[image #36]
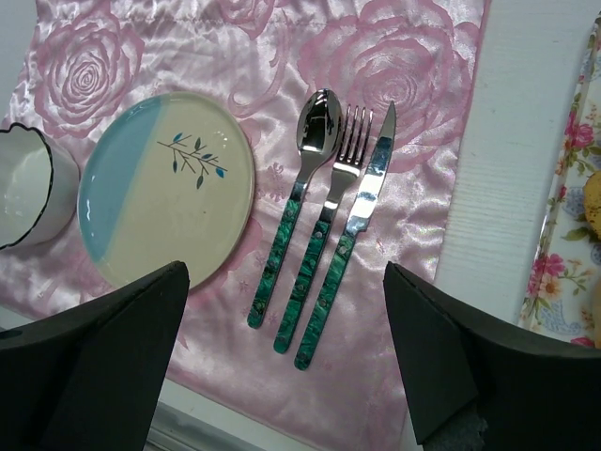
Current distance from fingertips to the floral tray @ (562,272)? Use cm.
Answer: 22
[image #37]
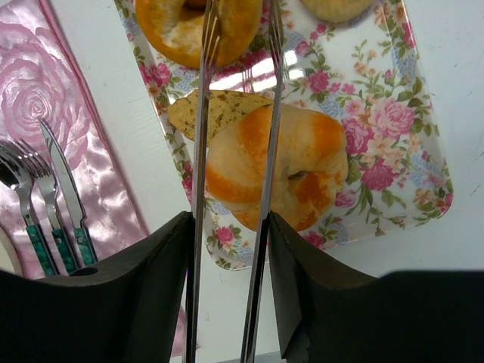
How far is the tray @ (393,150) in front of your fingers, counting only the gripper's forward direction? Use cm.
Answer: 10
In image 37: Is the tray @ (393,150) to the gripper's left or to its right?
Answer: right
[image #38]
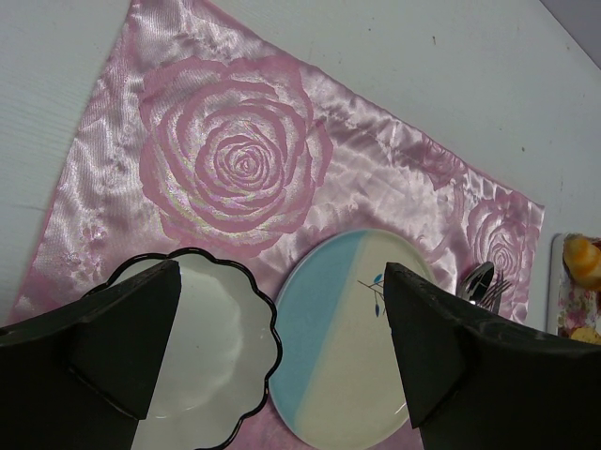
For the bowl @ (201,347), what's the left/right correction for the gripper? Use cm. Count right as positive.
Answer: -6
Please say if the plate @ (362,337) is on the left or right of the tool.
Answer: right
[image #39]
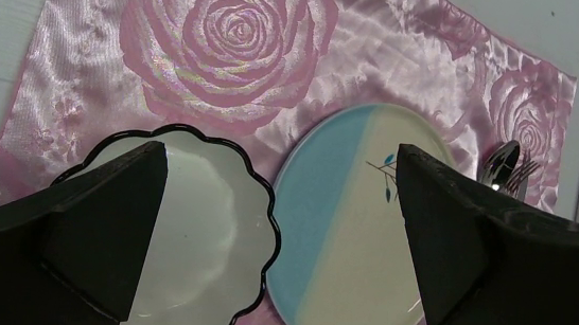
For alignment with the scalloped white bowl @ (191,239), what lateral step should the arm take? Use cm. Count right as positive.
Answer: -6
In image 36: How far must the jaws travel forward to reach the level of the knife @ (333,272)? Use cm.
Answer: 8
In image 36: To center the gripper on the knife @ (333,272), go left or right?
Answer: right
